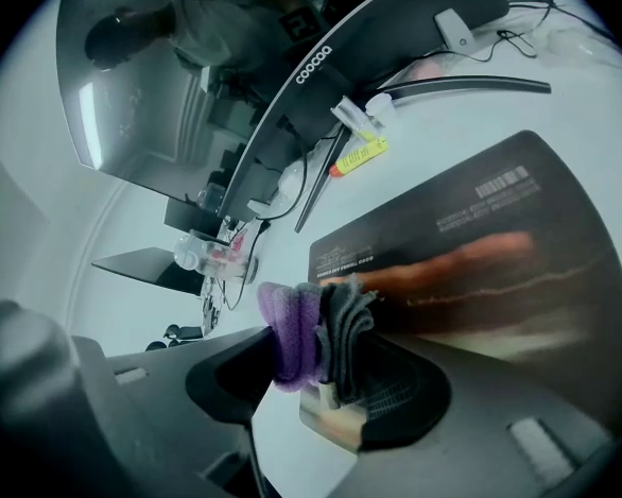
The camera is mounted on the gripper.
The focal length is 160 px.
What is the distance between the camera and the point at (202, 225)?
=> 34.2in, roughly.
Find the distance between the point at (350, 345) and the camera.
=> I'd estimate 3.2in.
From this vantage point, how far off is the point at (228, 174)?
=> 8.7in from the camera.
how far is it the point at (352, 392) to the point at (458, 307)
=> Looks like 3.0in.
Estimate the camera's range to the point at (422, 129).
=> 4.4in from the camera.
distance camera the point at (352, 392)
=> It's about 3.0in away.
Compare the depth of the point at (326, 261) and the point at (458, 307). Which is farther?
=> The point at (326, 261).
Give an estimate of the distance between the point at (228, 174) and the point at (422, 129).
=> It comes to 10.2in.
